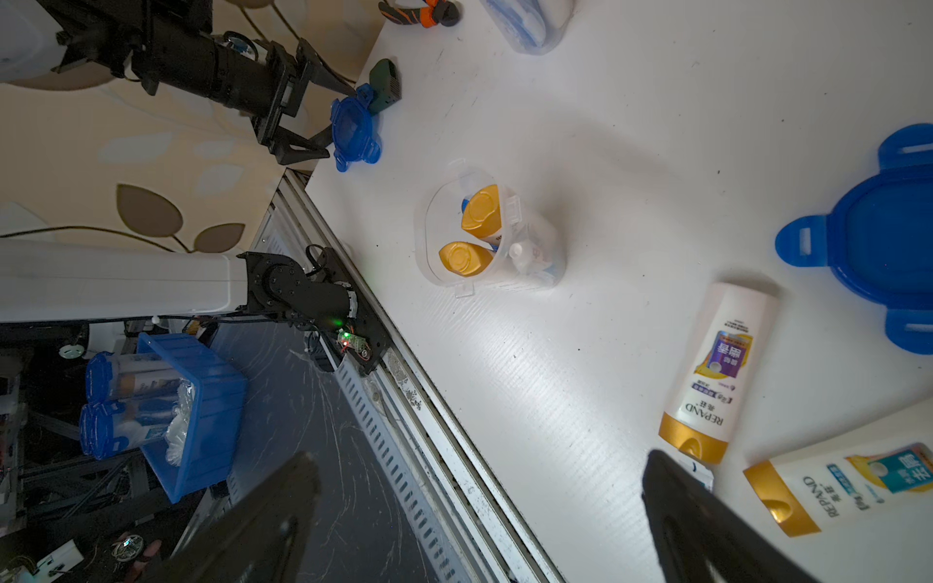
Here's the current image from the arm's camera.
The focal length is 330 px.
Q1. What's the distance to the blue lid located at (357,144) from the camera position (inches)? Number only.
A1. 18.9

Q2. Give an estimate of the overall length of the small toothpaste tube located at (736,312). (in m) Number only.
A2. 0.117

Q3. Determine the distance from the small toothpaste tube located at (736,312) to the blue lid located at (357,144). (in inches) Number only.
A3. 19.0

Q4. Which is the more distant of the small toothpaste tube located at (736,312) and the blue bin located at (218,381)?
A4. blue bin

